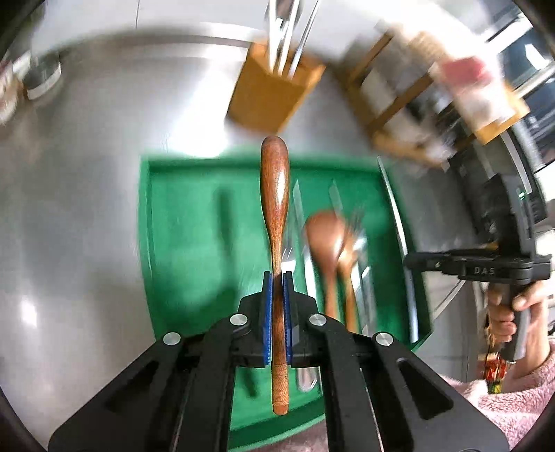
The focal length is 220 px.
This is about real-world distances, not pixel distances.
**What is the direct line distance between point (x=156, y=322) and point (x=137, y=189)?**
The straight-line distance between point (x=156, y=322) and point (x=137, y=189) is 0.128 m.

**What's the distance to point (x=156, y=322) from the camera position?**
Along the camera's viewing axis, point (x=156, y=322) is 0.115 m out.

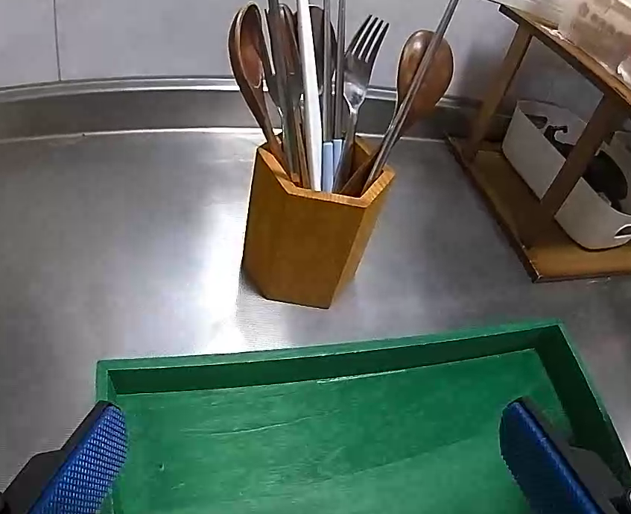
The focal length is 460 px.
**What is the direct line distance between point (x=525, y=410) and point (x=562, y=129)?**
The straight-line distance between point (x=525, y=410) and point (x=562, y=129) is 0.471 m.

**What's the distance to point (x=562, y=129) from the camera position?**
Along the camera's viewing axis, point (x=562, y=129) is 0.461 m out.

